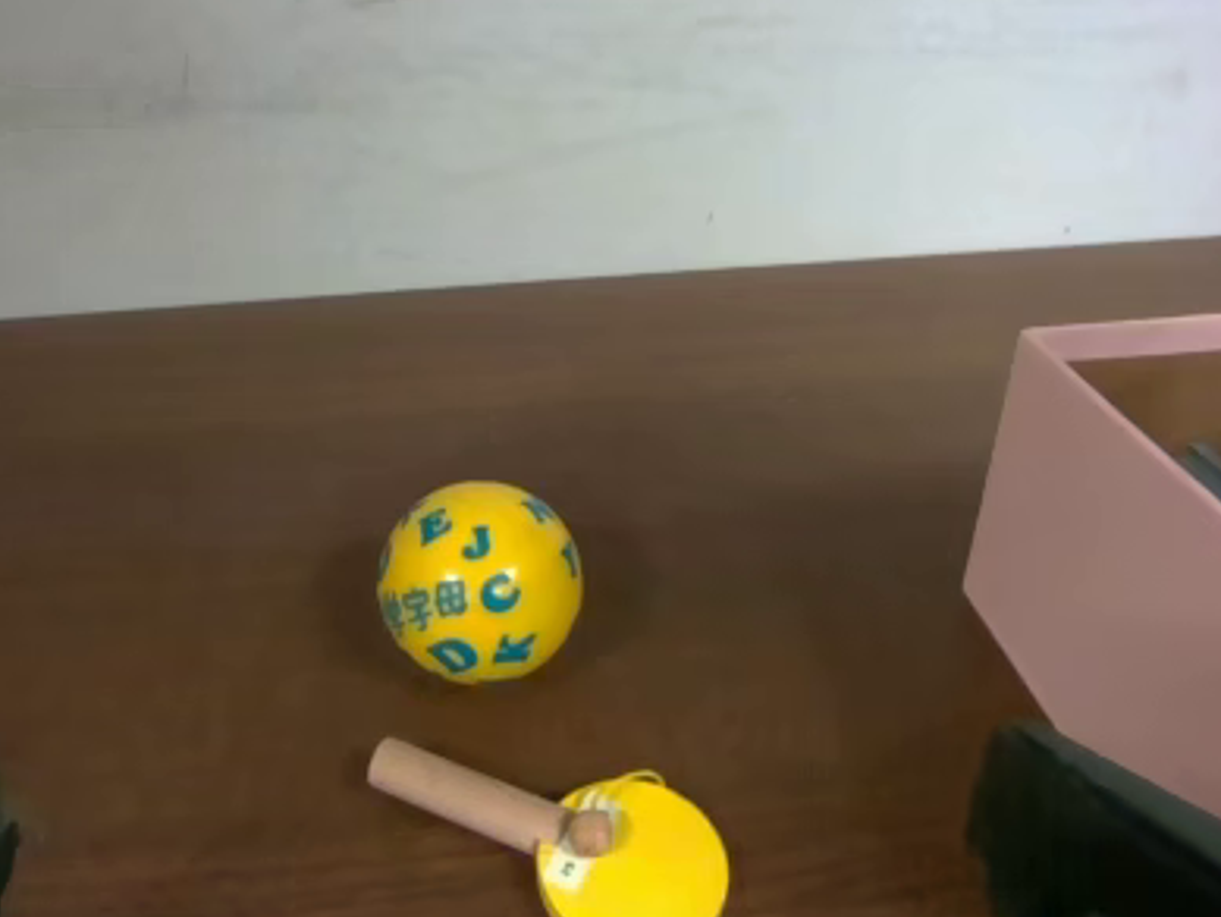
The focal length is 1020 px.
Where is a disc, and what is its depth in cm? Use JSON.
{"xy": [638, 899], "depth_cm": 25.6}
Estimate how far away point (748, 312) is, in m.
0.571
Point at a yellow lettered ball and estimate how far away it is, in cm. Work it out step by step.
Position in the image: (478, 569)
Endpoints: (408, 511), (550, 653)
Size in the image = √((550 - 408)² + (653 - 511)²) = 201 px
Physical size ≈ 6.5 cm
Distance from the camera = focal length × physical size / size in the image = 1020 × 6.5 / 201 = 33.0 cm
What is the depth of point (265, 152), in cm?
57.5
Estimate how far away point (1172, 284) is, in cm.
57.4
